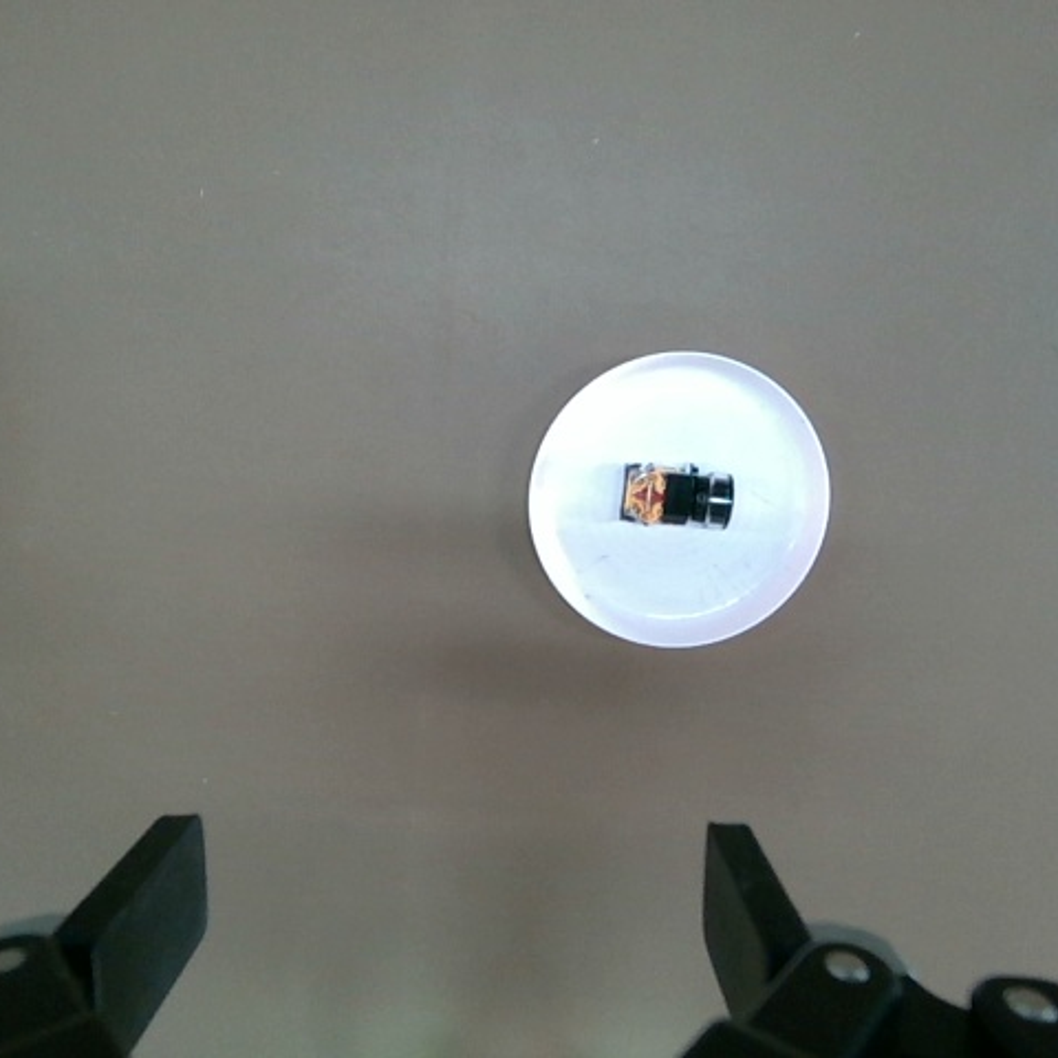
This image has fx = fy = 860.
Query: I need the width of the round white plate. I need it in centimetres. Just the number.
Result: 18.4
Query: Can you tell how far the round white plate is from the camera? I need it in centimetres. Just the number.
Result: 54.7
